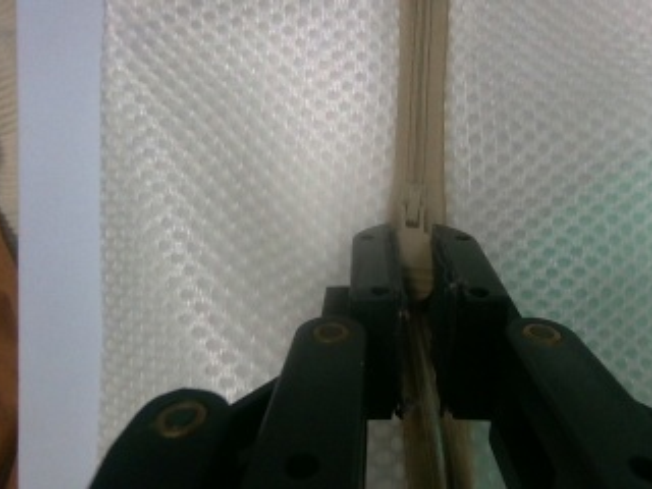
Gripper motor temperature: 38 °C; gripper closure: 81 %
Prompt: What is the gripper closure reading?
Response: The gripper closure reading is 81 %.

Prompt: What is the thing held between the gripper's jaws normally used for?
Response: It is normally used to open and close things such as clothes or bags.

Prompt: Does the camera see the zip at pixel (420, 104) from a shorter distance than the spot at pixel (243, 153)?
Response: Yes

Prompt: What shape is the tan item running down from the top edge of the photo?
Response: It is a long, narrow, straight strip.

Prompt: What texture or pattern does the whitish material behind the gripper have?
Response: A mesh-like pattern of small, repeated cells

